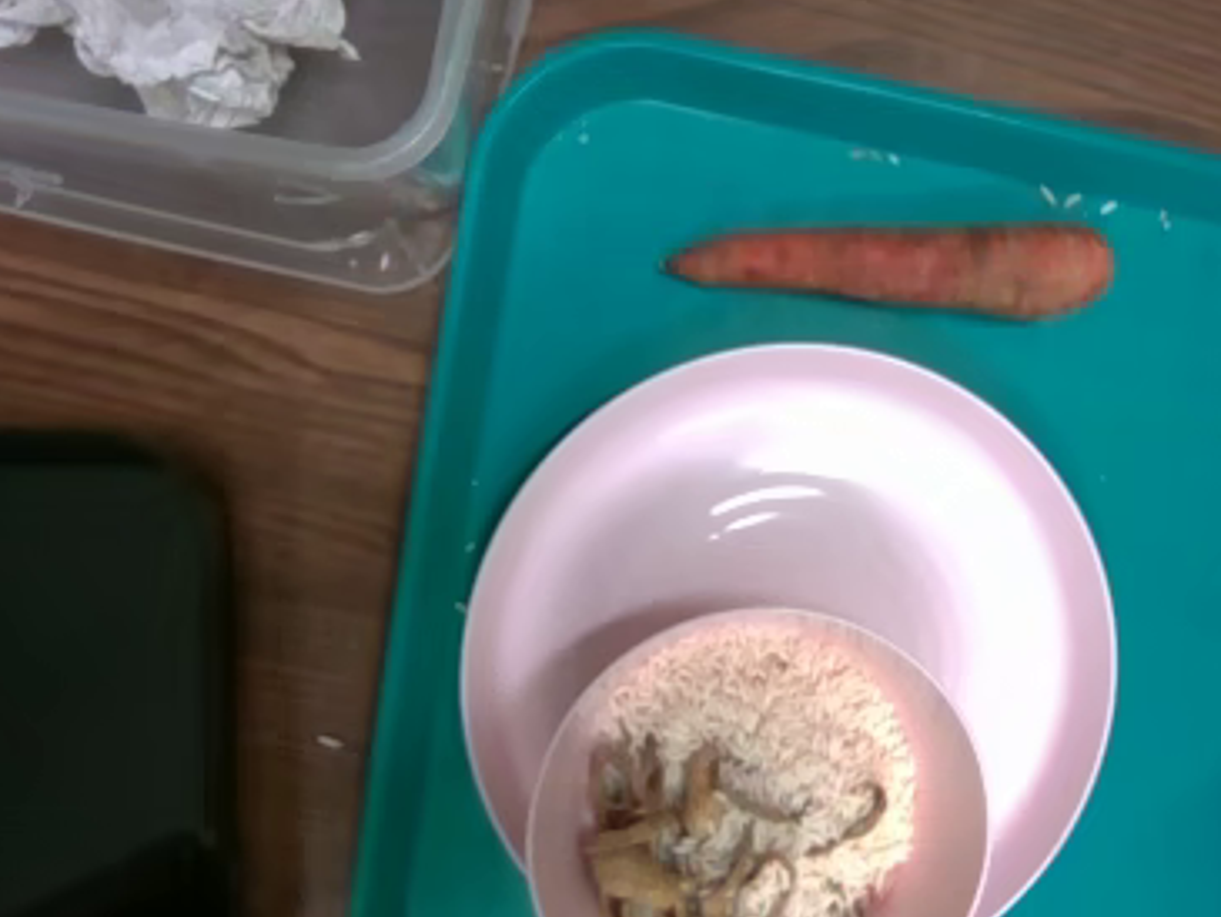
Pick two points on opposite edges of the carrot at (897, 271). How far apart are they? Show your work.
Real span ≈ 12.5 cm
Opposite edges: (667, 271), (1112, 271)
Span in pixels = 1112 - 667 = 445 px
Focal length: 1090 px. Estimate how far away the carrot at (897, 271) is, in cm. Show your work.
Depth = focal length * real span / span in pixels = 1090 * 12.5 / 445 = 30.6 cm
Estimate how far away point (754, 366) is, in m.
0.300
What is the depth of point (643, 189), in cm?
31.0
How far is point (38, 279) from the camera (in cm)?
29.2
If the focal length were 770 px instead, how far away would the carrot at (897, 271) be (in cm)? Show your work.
Depth = focal length * real span / span in pixels = 770 * 12.5 / 445 = 21.6 cm
